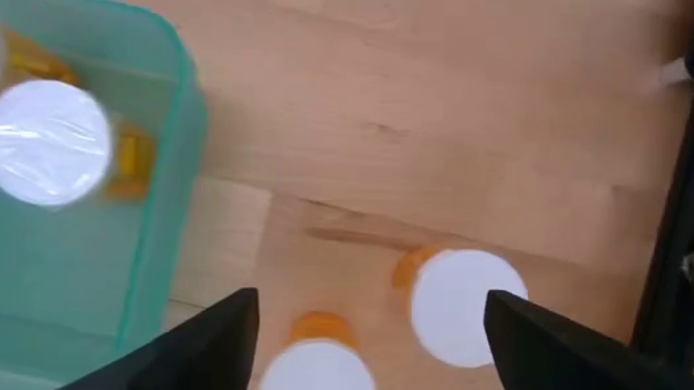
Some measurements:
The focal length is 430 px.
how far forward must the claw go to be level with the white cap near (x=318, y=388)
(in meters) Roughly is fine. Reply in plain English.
Moving straight along its axis, the tool tip reaches the level of the white cap near (x=318, y=388) after 0.03 meters.
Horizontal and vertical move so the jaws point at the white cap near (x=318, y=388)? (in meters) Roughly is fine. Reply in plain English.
The horizontal and vertical correction to target the white cap near (x=318, y=388) is 0.02 meters to the left and 0.06 meters down.
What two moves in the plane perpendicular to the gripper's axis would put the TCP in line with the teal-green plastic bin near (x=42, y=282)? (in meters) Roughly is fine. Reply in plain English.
The sideways and vertical offset from the gripper's axis to the teal-green plastic bin near (x=42, y=282) is 0.16 meters to the left and 0.05 meters down.
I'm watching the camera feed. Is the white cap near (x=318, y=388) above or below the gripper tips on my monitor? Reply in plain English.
In the photo, the white cap near (x=318, y=388) is below the gripper tips.
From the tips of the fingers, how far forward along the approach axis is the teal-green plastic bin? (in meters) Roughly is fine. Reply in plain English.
The fingertips would come level with the teal-green plastic bin after a forward move of 0.10 meters.
